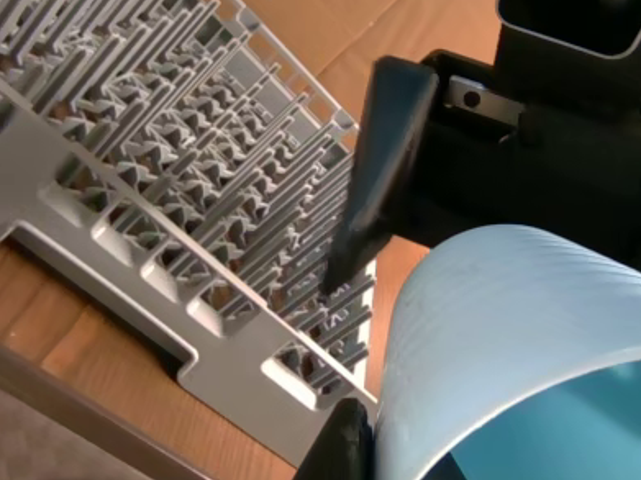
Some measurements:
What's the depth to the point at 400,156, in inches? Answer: 5.7in
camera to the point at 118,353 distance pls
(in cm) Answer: 39.5cm
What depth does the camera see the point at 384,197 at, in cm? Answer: 13.9cm
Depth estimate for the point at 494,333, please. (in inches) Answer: 2.7in
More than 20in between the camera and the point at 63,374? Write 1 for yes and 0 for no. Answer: 0
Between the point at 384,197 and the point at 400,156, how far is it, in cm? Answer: 1.4cm
